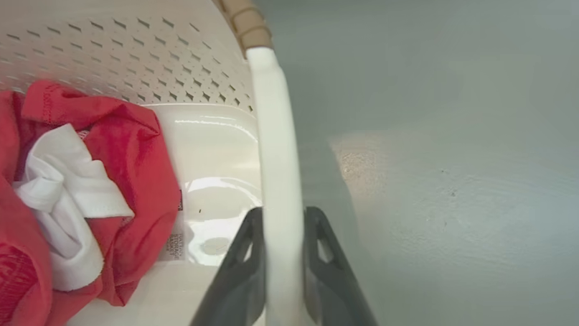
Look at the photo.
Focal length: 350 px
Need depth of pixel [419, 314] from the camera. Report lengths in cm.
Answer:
Approximately 21.3 centimetres.
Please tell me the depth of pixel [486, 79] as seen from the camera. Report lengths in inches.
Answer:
Approximately 9.2 inches.
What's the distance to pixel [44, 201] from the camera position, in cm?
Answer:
Approximately 19.0 centimetres.
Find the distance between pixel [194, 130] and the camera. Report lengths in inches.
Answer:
Approximately 9.5 inches.
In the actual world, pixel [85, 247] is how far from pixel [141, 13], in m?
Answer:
Approximately 0.125 metres.
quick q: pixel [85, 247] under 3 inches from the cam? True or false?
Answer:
False.
